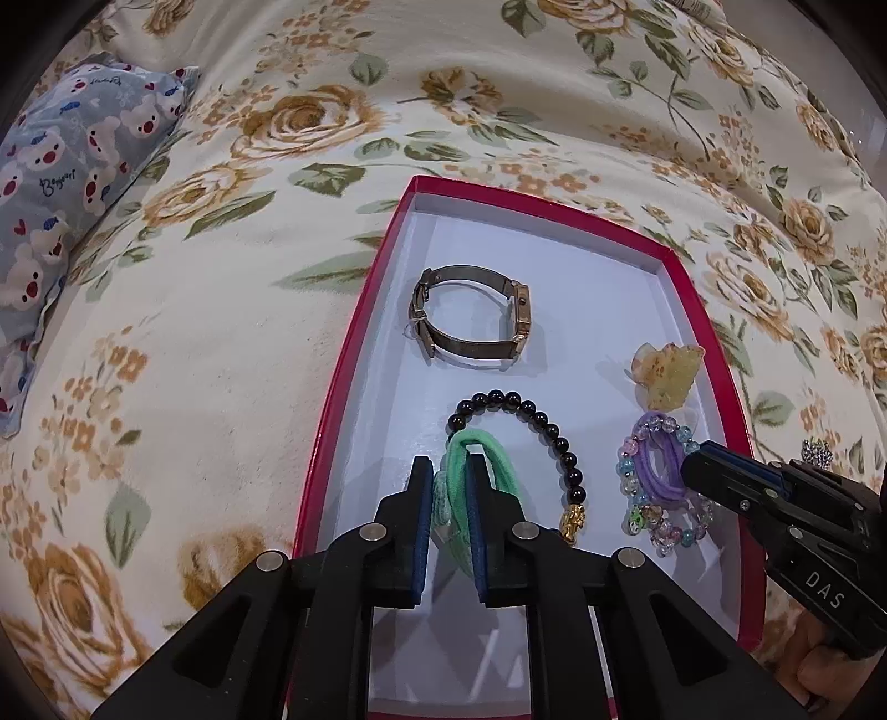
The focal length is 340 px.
- Measure the width of the watch at pixel (432, 338) from the image. (in cm)
- About 5.8cm.
- What's the spatial distance between the shallow red-rimmed tray at pixel (519, 213) and the watch at pixel (432, 338) in cm?
- About 13.1cm.
- please estimate depth for the shallow red-rimmed tray at pixel (519, 213)
(in cm)
- About 22.1cm.
